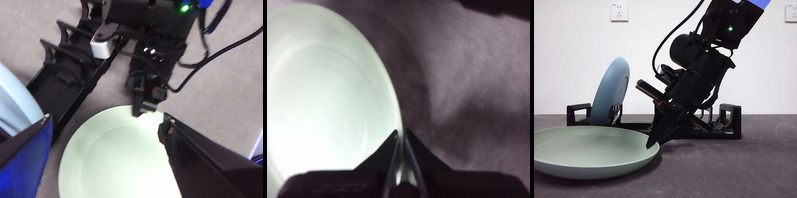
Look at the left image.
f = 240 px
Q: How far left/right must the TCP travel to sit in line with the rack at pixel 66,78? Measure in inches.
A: Left 3.1 in
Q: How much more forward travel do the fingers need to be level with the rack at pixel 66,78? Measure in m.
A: Around 0.320 m
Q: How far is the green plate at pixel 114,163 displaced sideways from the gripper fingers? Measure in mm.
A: Right 12 mm
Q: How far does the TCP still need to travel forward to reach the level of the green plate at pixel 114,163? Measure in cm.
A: Around 19.6 cm
